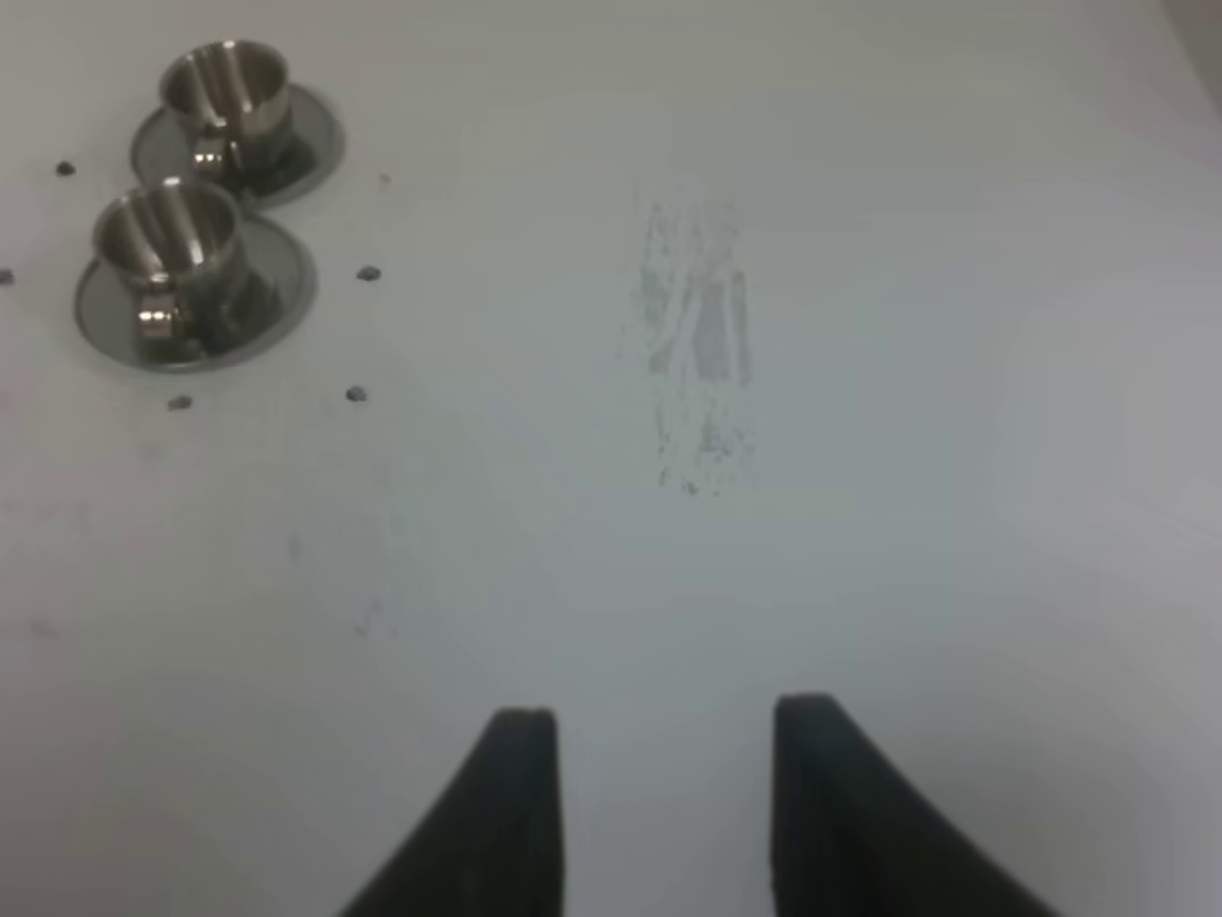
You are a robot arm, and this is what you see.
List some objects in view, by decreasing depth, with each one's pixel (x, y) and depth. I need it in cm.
metal saucer: [161, 149]; 52.9 cm
metal cup: [230, 100]; 52.4 cm
metal saucer: [281, 289]; 47.8 cm
metal cup: [176, 247]; 46.5 cm

